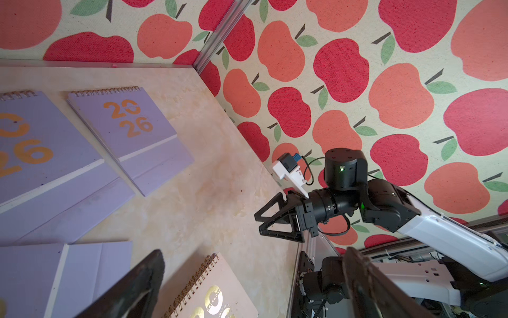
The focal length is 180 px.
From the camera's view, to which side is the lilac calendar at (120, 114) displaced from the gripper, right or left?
left
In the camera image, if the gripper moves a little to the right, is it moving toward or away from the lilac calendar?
away from
